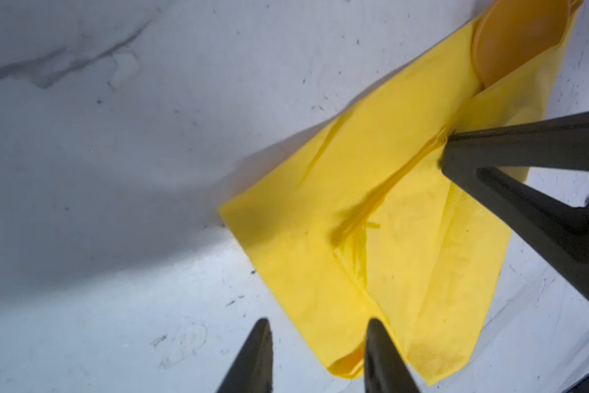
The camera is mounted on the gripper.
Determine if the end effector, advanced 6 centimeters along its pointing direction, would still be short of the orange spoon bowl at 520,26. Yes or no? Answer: Yes.
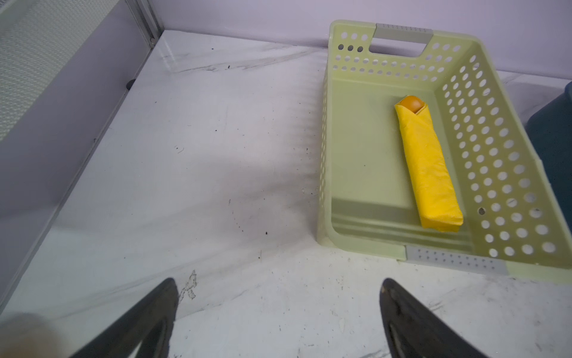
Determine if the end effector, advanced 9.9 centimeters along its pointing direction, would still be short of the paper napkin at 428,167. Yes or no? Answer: Yes.
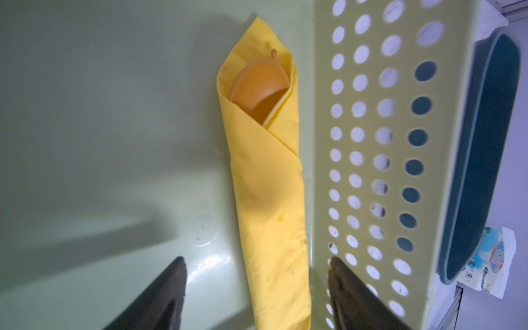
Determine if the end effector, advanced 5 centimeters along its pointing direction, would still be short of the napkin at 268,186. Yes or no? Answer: No.
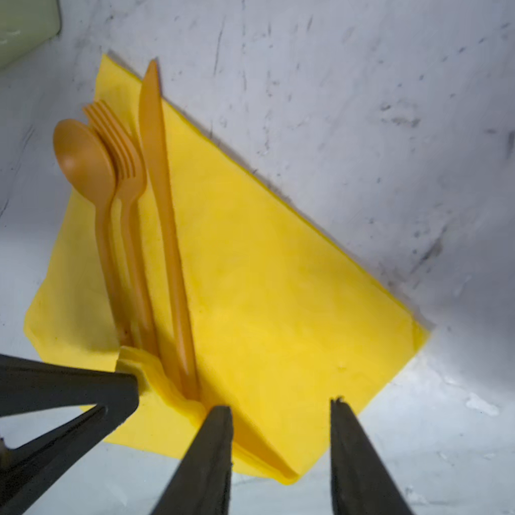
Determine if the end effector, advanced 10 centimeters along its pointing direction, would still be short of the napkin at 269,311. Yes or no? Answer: No.
